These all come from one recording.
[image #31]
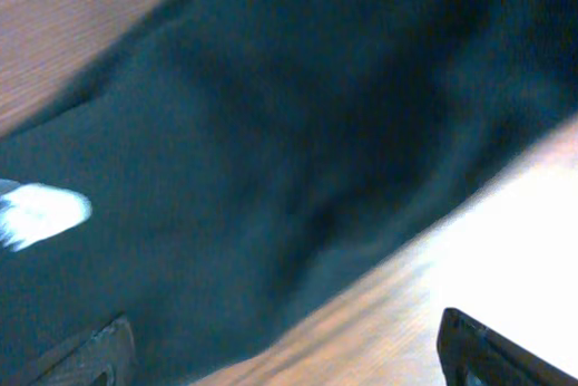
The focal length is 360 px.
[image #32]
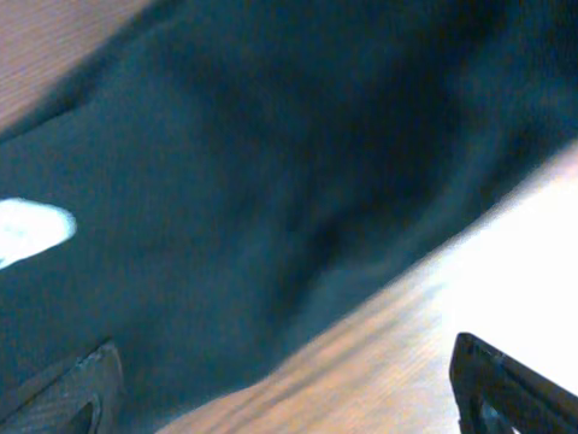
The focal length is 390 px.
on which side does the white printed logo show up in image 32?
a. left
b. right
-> a.
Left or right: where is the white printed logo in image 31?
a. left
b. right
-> a.
